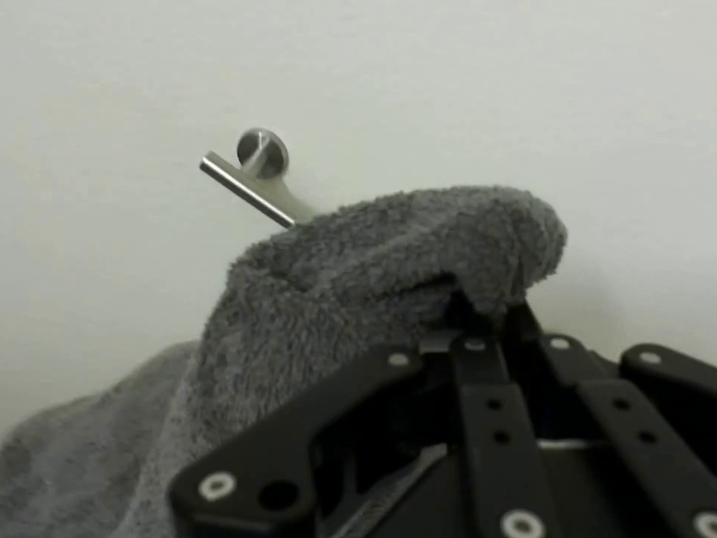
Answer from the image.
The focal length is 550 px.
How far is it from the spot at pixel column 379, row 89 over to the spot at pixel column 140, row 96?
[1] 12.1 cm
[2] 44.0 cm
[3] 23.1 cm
3

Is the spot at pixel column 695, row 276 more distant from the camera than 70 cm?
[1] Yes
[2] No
2

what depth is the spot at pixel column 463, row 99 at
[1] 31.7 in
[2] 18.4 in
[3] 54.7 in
2

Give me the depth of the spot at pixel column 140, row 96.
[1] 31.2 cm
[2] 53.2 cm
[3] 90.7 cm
2

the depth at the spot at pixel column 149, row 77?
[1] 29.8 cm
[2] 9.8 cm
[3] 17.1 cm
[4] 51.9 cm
4

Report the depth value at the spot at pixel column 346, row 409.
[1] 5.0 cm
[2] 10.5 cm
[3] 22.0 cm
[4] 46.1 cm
2

